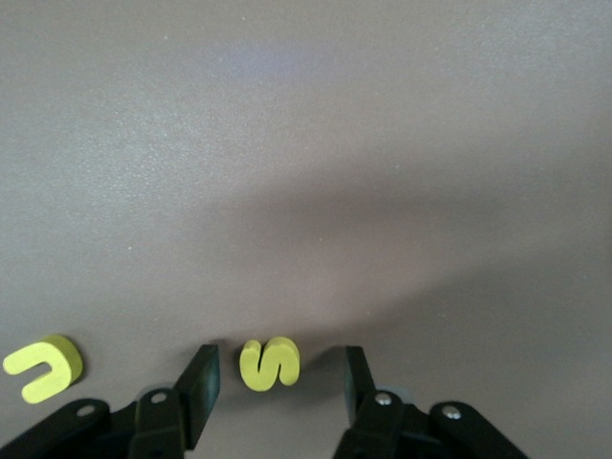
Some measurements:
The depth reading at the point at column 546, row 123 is 0.147 metres.
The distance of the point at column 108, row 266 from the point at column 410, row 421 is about 0.128 metres.
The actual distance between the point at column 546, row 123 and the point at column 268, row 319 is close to 0.138 metres.
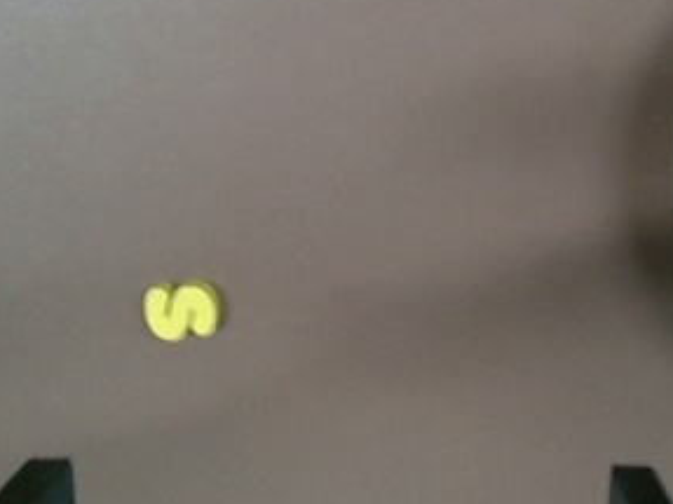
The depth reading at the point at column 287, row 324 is 0.335 metres.
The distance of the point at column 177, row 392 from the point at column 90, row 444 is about 0.040 metres.
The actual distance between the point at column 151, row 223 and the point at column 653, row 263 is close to 0.178 metres.
